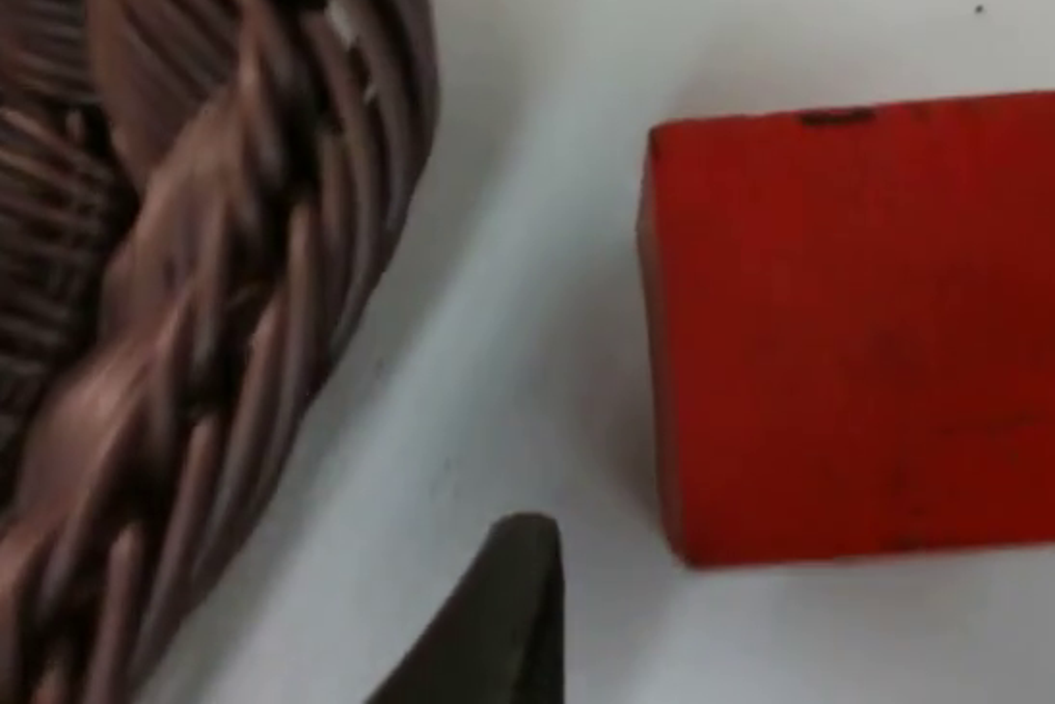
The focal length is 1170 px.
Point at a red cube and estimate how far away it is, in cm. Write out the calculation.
Position in the image: (884, 357)
Edges: (868, 109), (903, 549)
Size in the image = √((903 − 868)² + (549 − 109)²) = 441 px
Real size ≈ 4.9 cm
Distance from the camera = focal length × real size ÷ size in the image = 1170 × 4.9 ÷ 441 = 13.0 cm
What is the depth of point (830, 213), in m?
0.131
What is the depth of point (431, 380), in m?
0.177
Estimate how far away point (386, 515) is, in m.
0.173
